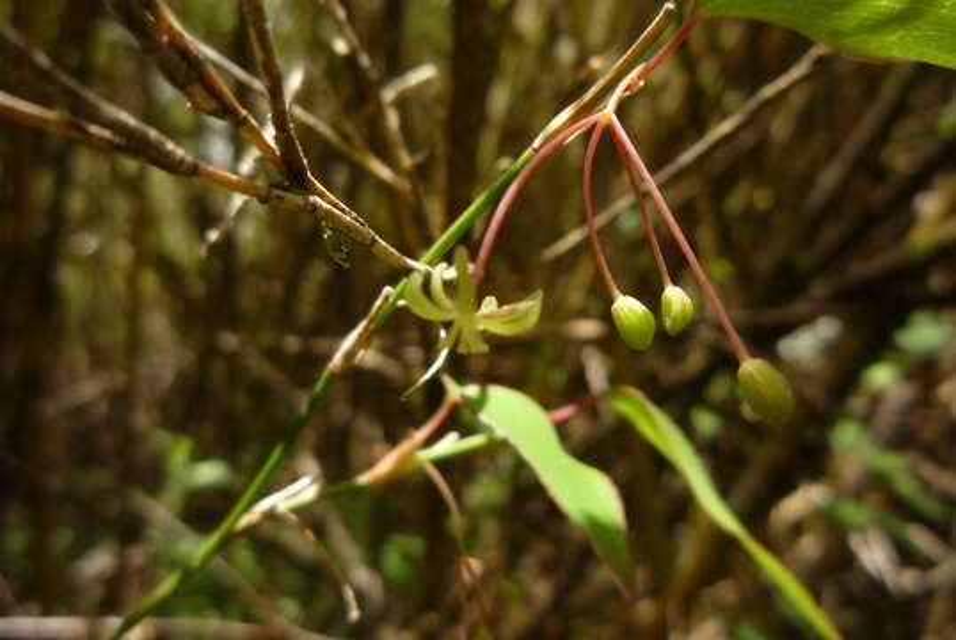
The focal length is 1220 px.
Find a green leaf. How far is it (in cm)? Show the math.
Location: (560, 472)
Edge pixels: (487, 386), (631, 569)
Size in the image = √((631 - 487)² + (569 - 386)²) = 233 px
Physical size ≈ 2.0 cm
Depth = focal length × physical size / size in the image = 1220 × 2.0 / 233 = 10.5 cm
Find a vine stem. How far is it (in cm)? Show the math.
Location: (679, 239)
Edge pixels: (612, 116), (747, 358)
Size in the image = √((747 - 612)² + (358 - 116)²) = 277 px
Physical size ≈ 2.2 cm
Depth = focal length × physical size / size in the image = 1220 × 2.2 / 277 = 9.7 cm
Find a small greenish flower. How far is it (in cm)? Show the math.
Location: (468, 308)
Edge pixels: (406, 288), (530, 328)
Size in the image = √((530 - 406)² + (328 - 288)²) = 130 px
Physical size ≈ 1.1 cm
Depth = focal length × physical size / size in the image = 1220 × 1.1 / 130 = 10.3 cm
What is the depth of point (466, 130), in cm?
14.1
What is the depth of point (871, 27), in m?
0.096
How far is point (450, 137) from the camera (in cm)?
14.1
